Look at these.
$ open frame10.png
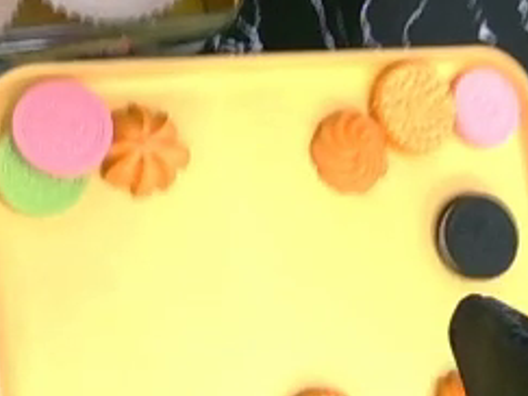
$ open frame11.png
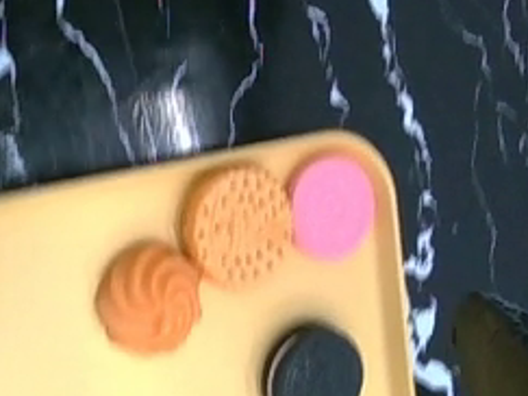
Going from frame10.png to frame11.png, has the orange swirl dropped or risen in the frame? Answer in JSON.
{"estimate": "dropped"}
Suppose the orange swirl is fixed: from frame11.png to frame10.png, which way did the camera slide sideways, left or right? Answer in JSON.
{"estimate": "left"}
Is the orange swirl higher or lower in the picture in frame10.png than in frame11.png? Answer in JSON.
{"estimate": "higher"}
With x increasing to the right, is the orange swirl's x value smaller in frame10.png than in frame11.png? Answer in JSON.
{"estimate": "no"}
